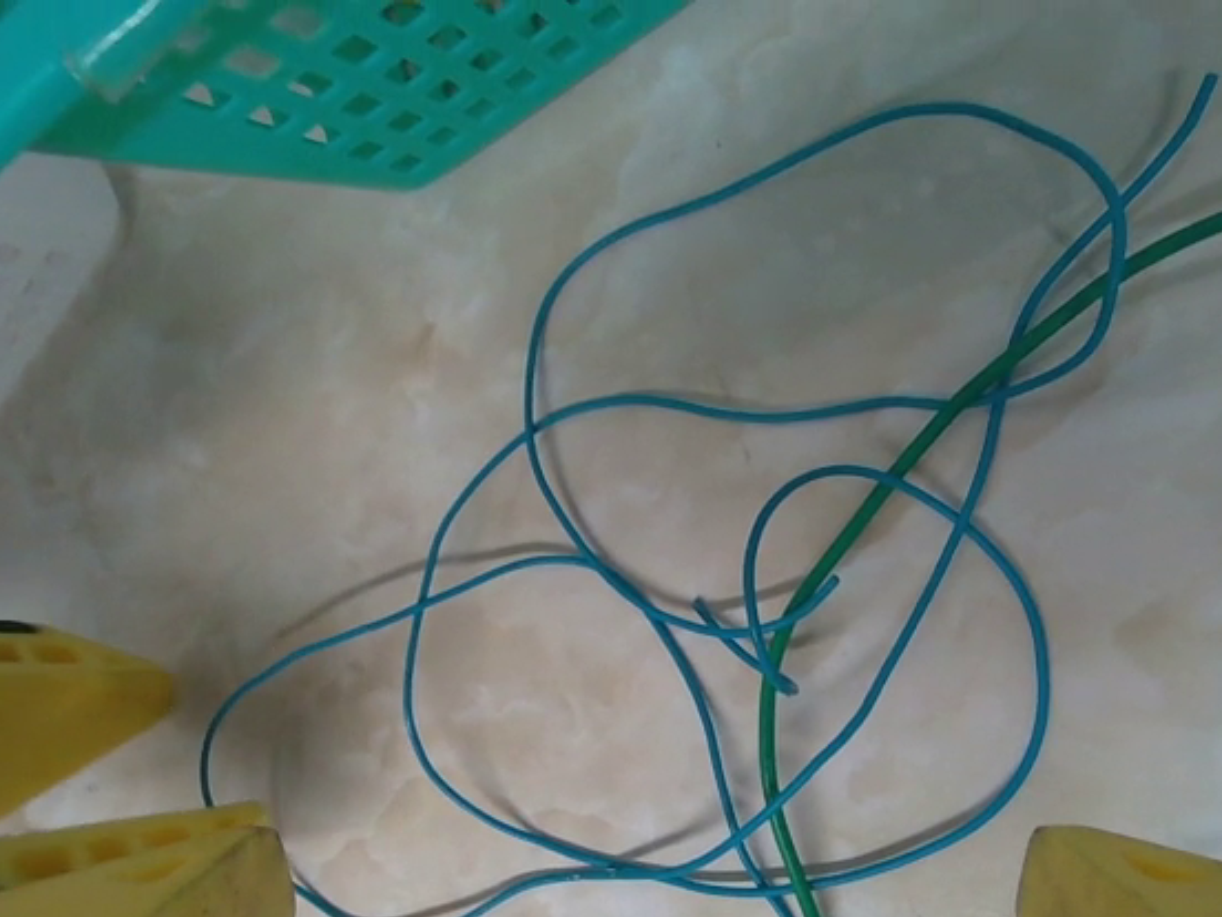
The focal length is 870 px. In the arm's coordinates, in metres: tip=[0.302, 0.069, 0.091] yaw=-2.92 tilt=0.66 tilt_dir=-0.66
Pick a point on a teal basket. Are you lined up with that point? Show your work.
Teal basket: pixel (368, 94)
Where the gripper would land, going straight down: (845, 741)
Gap right in the image ≈ -0.072 m
Gap up in the image ≈ 0.119 m
Image right, in the arm's axes = (cos(yaw), sin(yaw)) = (cos(-2.92), sin(-2.92)) = (-0.976, -0.220)
Image up, in the arm's axes = (-sin(yaw), cos(yaw)) = (0.220, -0.976)
Move = gap right · image right + gap up · image up = -0.072 · (-0.976, -0.220) + 0.119 · (0.220, -0.976) = (0.096, -0.100) m
New position = tip + move = (0.302, 0.069) + (0.096, -0.100) = (0.398, -0.031) m
Distance to move = √(0.096² + (-0.100)²) = 0.139 m
Lined up (within 0.02 m)? 0.139 ≥ 0.02, so no
